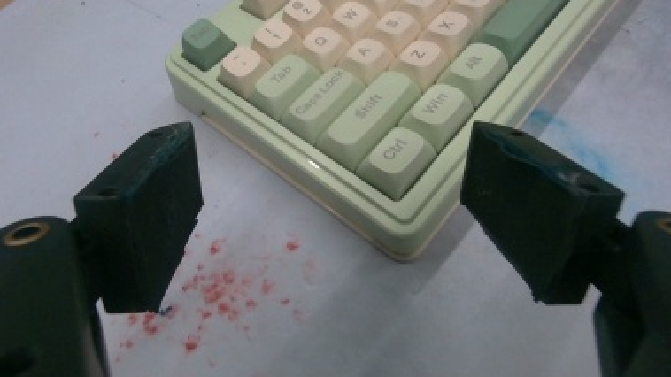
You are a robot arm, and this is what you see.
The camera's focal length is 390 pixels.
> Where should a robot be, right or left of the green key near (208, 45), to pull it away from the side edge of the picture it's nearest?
Right.
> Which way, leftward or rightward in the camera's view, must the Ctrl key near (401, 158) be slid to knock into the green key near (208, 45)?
Leftward.
